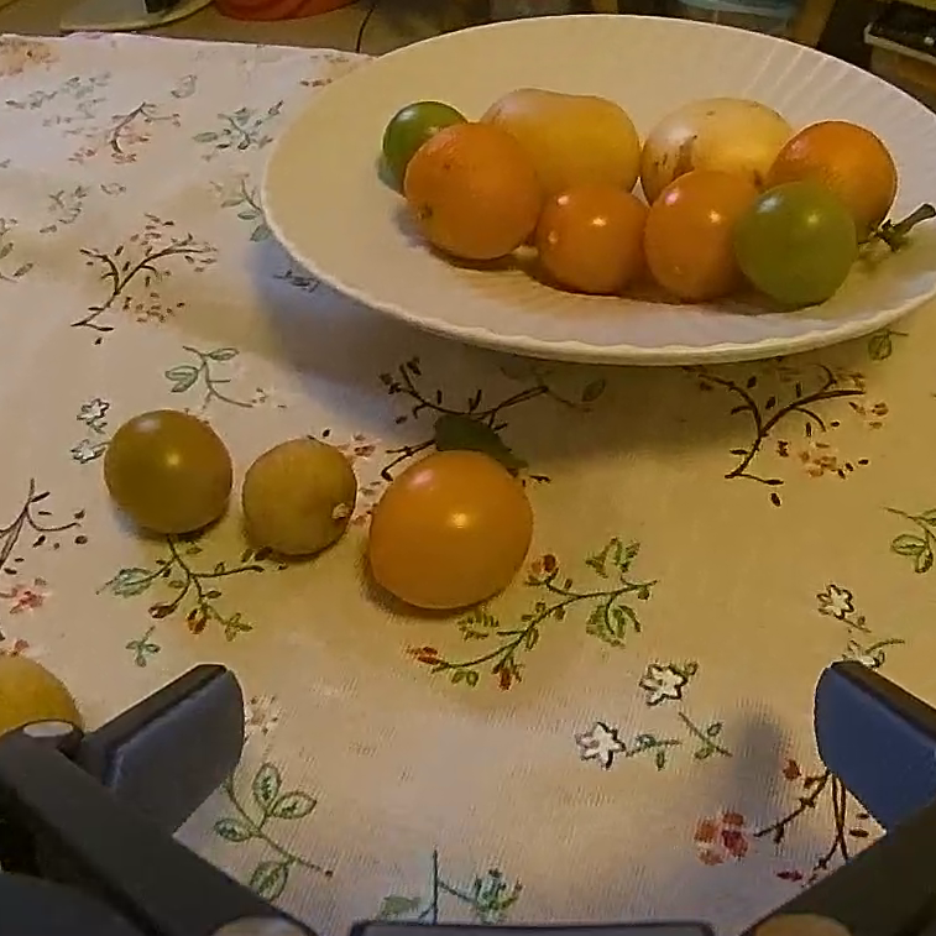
Looking at this photo, which side of the orange fruit at (448, 528) holds the olive-green fruit at (167, 470), right or left?
=> left
Split the photo with one vertical cut so the orange fruit at (448, 528) and the small tan fruit at (298, 495) land in different parts: is the orange fruit at (448, 528) in the left or right part?
=> right
For the slowest grab of the olive-green fruit at (167, 470), should the gripper parked at the right or left edge of the picture be used?
=> right
If the white plate at (932, 162) were shoved to the right across the picture, would it head toward the edge or the middle?
=> the edge
